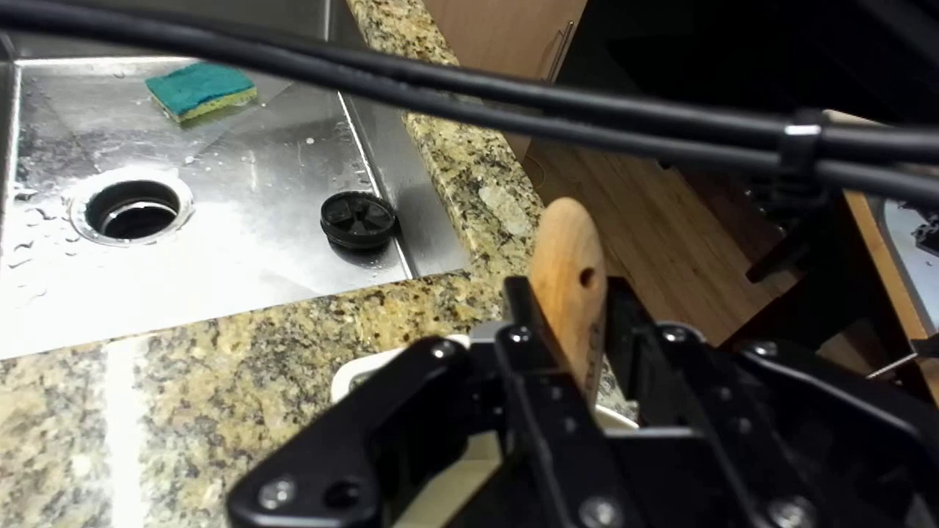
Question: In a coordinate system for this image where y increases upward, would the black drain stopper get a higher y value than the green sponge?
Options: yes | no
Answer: no

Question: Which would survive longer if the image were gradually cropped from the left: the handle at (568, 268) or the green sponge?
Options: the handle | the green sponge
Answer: the handle

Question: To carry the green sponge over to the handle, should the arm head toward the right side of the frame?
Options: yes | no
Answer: yes

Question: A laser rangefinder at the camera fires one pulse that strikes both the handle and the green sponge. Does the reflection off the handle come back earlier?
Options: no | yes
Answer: yes

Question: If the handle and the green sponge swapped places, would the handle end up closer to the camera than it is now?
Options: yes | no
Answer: no

